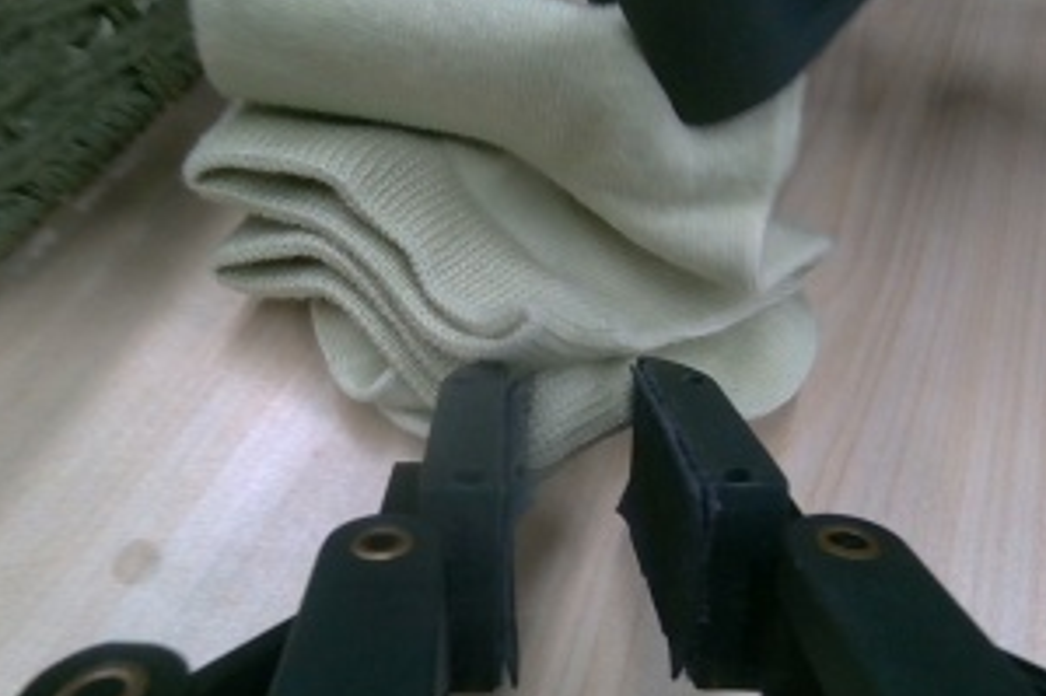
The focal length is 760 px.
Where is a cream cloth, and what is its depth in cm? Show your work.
Position in the image: (498, 215)
Edge pixels: (217, 202), (773, 221)
Span in pixels = √((773 − 217)² + (221 − 202)²) = 556 px
Actual span ≈ 7.0 cm
Distance from the camera = focal length × actual span / span in pixels = 760 × 7.0 / 556 = 9.6 cm
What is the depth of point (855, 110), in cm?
18.4
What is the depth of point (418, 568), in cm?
6.4
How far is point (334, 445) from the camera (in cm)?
12.0
